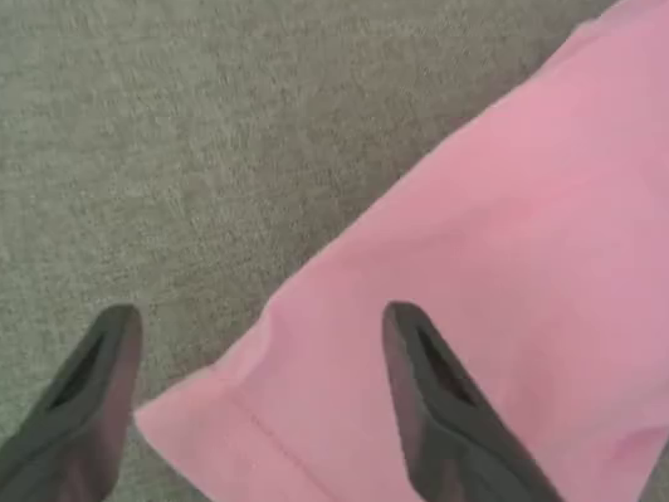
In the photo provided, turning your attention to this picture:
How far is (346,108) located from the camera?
177mm

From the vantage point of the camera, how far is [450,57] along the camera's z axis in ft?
0.627

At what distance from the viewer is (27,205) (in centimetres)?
14.8

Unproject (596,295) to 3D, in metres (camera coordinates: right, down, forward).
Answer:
(0.058, 0.010, 0.141)

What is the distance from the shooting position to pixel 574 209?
0.472ft

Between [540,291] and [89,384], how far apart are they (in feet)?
0.326

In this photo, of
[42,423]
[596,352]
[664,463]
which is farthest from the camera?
[664,463]

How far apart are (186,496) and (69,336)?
47 mm

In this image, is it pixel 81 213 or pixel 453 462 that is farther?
pixel 81 213

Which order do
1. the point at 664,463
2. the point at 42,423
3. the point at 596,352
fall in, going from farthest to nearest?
1. the point at 664,463
2. the point at 596,352
3. the point at 42,423

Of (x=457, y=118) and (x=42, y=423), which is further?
(x=457, y=118)

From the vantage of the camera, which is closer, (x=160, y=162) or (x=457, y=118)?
(x=160, y=162)

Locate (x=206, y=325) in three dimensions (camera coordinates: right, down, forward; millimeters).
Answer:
(-32, 19, 152)

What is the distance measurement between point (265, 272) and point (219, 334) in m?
0.020

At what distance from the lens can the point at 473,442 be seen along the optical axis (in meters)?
0.077

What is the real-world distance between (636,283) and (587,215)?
0.018 metres

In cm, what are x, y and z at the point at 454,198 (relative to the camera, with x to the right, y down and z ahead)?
(2.7, -1.2, 14.5)

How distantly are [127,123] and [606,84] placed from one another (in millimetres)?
120

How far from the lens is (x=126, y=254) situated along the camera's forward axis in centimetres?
15.1

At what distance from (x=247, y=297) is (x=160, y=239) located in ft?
0.086

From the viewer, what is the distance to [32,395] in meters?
0.137

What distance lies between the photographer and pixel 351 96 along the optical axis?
0.179 metres

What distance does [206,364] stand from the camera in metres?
0.150
